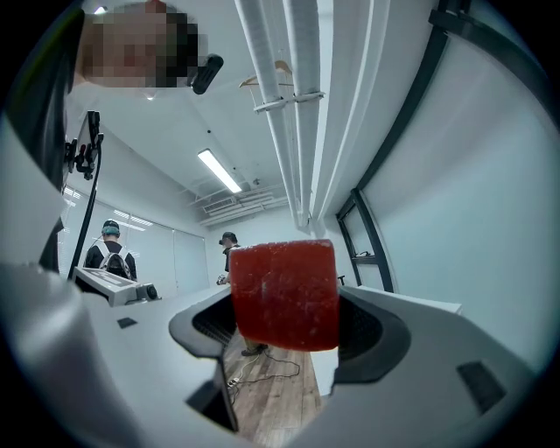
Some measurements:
Measured from the camera, is the meat seen at (285, 292) farther than the spot at (325, 157)?

no

Find the depth of the spot at (238, 114). Measure in feet. Reply in plain English.

The spot at (238, 114) is at a depth of 5.4 feet.

Let me know the depth of the spot at (170, 252). Measure in feet. Reply in plain English.

The spot at (170, 252) lies at roughly 7.8 feet from the camera.

Find the depth of the spot at (355, 136). Measure in feet. Reply in plain English.

In this image, the depth of the spot at (355, 136) is roughly 2.4 feet.

What is the depth value of the spot at (251, 185)? Measure in feet. Reply in plain English.

From where the picture was taken, the spot at (251, 185) is about 10.9 feet away.

